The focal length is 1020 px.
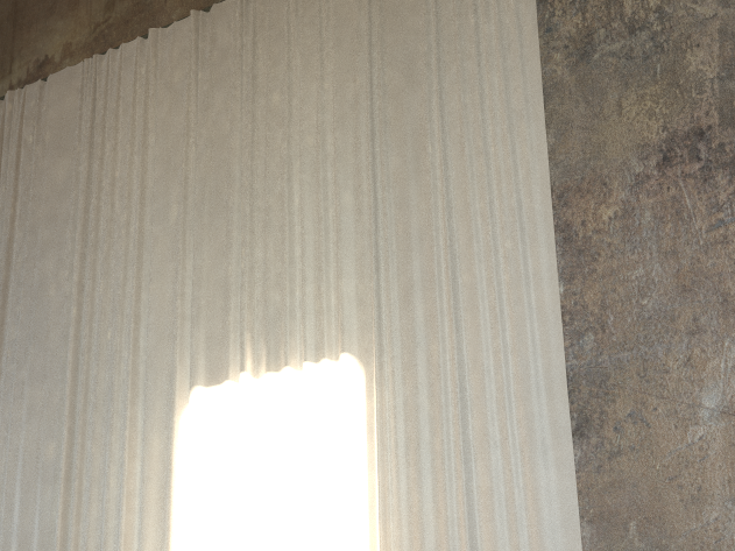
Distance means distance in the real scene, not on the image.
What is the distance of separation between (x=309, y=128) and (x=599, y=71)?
107 inches

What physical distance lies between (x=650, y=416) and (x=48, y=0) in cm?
925

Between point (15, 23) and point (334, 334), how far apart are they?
6.86 meters

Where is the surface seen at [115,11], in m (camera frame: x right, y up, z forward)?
(-2.86, 2.95, 12.42)

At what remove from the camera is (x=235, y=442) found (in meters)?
9.09

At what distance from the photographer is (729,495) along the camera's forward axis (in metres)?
6.98

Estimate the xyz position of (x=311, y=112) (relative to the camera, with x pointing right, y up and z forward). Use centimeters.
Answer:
(-52, 150, 1009)

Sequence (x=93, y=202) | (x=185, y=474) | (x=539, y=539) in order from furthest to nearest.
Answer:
(x=93, y=202) > (x=185, y=474) > (x=539, y=539)

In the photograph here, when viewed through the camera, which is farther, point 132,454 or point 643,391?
point 132,454

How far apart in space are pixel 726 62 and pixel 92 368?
21.1 feet

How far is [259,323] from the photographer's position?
31.1 ft

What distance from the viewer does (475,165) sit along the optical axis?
893cm

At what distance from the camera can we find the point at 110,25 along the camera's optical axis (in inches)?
487

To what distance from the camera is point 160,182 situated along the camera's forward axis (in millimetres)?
10758

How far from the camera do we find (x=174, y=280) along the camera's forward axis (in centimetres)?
1018

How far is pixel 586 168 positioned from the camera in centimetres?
859

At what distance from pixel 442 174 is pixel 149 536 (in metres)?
4.14

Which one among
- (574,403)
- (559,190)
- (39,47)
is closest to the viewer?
(574,403)

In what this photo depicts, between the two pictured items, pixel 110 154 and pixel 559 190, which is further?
pixel 110 154

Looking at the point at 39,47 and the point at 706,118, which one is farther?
the point at 39,47

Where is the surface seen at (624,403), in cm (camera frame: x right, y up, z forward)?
(193, -95, 762)

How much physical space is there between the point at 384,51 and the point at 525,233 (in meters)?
2.51

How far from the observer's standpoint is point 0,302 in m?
11.3
